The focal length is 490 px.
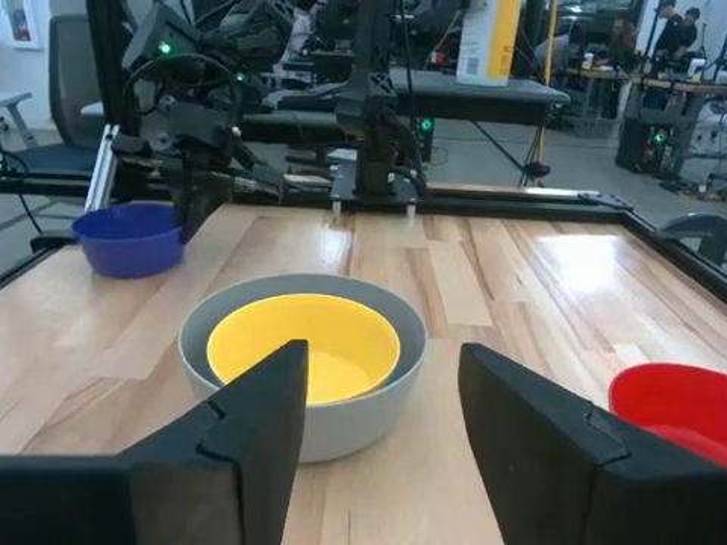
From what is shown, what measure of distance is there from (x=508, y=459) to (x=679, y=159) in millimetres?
4530

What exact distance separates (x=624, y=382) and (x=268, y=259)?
0.364 meters

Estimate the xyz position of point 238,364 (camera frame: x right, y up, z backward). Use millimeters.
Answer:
(-82, -60, -318)

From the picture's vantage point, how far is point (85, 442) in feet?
0.957

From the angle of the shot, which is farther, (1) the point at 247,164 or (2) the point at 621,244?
(2) the point at 621,244

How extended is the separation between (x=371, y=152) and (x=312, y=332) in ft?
1.300

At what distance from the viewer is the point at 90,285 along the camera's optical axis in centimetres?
46.7

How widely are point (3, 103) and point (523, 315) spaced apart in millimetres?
2400

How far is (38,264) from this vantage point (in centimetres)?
50.1

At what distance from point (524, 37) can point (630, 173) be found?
3476 mm

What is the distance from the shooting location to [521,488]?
7.8 centimetres

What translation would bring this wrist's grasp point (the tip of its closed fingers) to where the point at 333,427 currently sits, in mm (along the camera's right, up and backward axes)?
(-23, -68, -166)

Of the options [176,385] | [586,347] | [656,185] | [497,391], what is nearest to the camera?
[497,391]

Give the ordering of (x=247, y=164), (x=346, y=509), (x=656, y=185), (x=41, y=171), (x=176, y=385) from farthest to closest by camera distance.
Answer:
1. (x=656, y=185)
2. (x=41, y=171)
3. (x=247, y=164)
4. (x=176, y=385)
5. (x=346, y=509)

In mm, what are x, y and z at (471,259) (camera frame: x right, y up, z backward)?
(124, 15, -573)

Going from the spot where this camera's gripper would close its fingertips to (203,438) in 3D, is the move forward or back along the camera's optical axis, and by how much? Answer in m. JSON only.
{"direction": "back", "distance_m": 0.047}

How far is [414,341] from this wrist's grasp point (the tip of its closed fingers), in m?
0.222

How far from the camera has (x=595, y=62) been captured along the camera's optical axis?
173.11 inches

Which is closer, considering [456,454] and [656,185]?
[456,454]

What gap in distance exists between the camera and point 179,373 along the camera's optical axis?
0.356 m

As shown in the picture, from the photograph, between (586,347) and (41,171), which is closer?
(586,347)

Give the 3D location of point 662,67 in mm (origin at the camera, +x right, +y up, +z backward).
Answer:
(2410, 1654, -4022)

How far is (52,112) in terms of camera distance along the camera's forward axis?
2.159 m

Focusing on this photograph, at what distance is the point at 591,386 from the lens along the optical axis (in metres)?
0.372

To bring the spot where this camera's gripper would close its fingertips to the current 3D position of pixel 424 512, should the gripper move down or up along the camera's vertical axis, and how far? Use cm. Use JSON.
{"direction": "down", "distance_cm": 11.1}

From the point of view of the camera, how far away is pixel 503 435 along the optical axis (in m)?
0.084

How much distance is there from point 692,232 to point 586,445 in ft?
2.249
